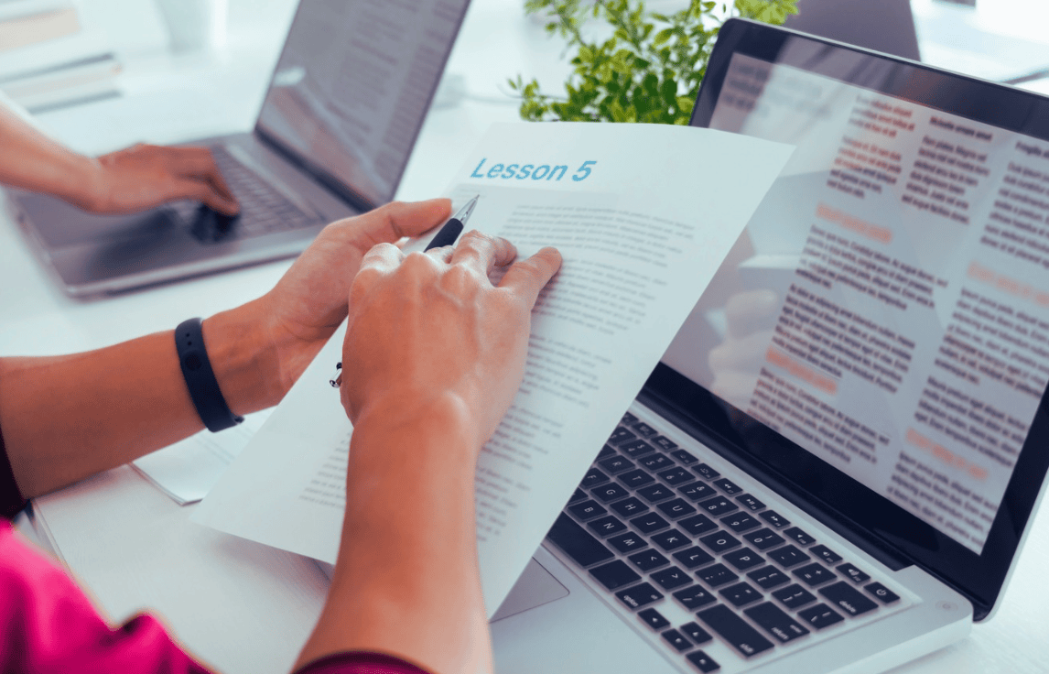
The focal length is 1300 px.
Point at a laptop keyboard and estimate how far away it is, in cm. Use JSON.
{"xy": [705, 558], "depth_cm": 58.1}
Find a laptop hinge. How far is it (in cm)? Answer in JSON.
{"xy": [783, 486], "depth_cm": 62.5}
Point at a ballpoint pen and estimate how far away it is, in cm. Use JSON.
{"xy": [436, 243], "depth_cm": 66.2}
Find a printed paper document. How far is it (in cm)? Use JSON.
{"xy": [576, 342], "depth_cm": 59.2}
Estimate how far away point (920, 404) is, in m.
0.581
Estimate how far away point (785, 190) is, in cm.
64.6
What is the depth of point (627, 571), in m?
0.581
